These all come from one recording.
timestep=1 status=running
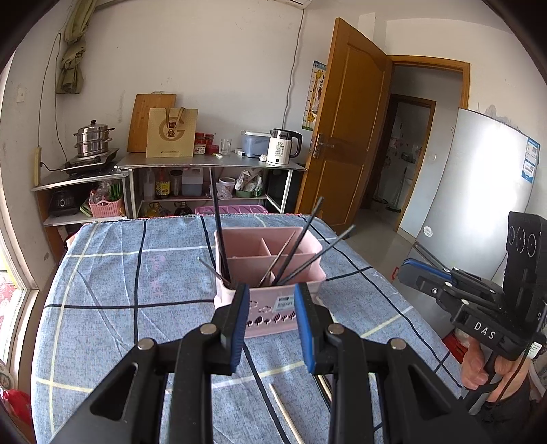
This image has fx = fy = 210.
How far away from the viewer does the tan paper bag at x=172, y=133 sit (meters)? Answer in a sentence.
It's 1.07 meters away.

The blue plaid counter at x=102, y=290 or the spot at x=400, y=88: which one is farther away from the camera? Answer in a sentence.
The spot at x=400, y=88 is the more distant one.

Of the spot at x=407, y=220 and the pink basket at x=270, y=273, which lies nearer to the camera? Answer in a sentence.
The pink basket at x=270, y=273 is closest.

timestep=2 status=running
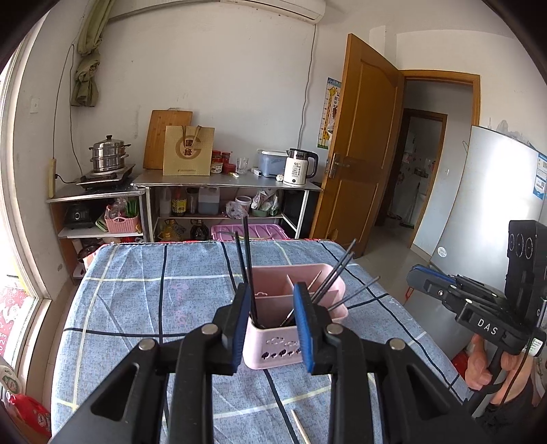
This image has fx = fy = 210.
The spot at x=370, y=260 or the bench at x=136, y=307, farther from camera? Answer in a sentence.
I think the spot at x=370, y=260.

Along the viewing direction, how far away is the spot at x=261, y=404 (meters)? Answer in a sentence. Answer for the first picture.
That's 0.20 meters.

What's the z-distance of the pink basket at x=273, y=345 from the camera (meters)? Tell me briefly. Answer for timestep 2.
Roughly 0.27 meters.

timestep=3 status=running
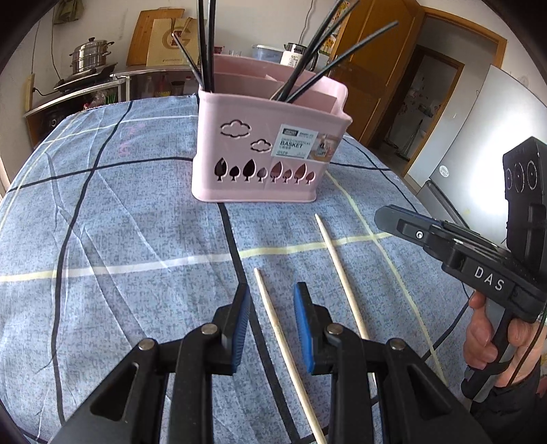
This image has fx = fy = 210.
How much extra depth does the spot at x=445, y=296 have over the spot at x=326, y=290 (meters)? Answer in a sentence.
The gap is 0.03 meters.

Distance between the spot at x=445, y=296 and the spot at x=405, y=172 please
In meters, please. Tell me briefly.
Straight line: 2.94 meters.

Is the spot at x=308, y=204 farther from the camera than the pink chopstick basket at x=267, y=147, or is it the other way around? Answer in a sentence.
That would be the spot at x=308, y=204.

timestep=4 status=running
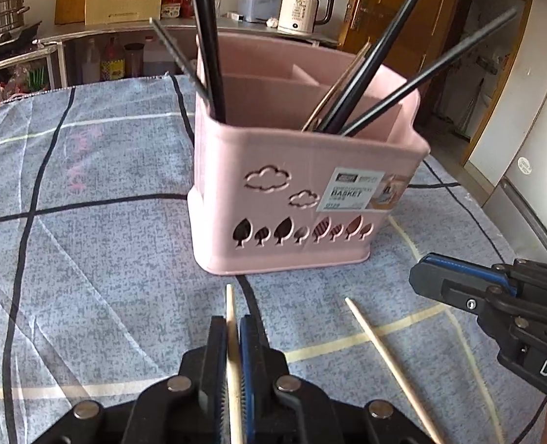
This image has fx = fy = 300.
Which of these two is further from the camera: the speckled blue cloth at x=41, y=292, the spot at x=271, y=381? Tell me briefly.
Looks like the speckled blue cloth at x=41, y=292.

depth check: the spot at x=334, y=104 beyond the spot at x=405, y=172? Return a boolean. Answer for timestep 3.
false

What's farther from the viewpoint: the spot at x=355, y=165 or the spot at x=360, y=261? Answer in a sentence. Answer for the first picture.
The spot at x=355, y=165 is the farther one.

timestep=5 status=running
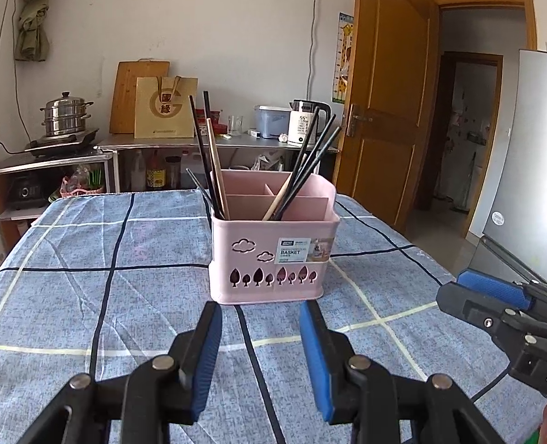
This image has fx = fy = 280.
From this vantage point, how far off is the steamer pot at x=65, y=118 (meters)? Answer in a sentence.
The steamer pot at x=65, y=118 sits about 1.03 meters away.

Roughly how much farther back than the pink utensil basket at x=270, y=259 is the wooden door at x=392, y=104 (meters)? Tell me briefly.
1.16 meters behind.

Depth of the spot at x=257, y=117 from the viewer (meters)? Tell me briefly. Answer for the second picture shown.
Roughly 1.43 meters from the viewpoint.

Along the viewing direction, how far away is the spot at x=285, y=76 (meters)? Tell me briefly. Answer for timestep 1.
Looks like 1.35 meters.

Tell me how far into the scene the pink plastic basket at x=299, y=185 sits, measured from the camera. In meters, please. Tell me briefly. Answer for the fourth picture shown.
Roughly 0.17 meters.

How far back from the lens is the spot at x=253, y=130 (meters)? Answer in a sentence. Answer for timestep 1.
The depth is 1.52 meters.

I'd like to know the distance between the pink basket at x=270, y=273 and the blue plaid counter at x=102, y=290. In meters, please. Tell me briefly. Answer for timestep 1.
~0.31 meters

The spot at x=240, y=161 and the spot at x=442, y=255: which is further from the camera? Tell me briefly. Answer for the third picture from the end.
Looks like the spot at x=240, y=161.

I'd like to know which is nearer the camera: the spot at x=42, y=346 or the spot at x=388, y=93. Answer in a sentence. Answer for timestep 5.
That's the spot at x=42, y=346.

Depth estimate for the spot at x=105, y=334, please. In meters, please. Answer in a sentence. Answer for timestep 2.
I'd estimate 0.26 meters.

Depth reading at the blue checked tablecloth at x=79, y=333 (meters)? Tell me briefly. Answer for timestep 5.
Maybe 0.23 meters.

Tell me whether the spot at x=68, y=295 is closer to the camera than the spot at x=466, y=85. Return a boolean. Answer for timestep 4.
true

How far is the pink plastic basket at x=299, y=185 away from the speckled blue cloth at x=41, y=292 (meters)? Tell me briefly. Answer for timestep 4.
Estimated: 0.18 meters.

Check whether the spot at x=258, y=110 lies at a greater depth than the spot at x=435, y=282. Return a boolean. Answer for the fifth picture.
true

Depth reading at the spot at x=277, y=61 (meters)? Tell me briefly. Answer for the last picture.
Maybe 1.56 meters.

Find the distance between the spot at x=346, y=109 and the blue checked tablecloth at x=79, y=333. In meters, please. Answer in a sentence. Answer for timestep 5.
I'd say 1.49 meters.

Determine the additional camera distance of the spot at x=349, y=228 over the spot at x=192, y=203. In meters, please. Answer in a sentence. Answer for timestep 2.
It's 0.31 meters deeper.

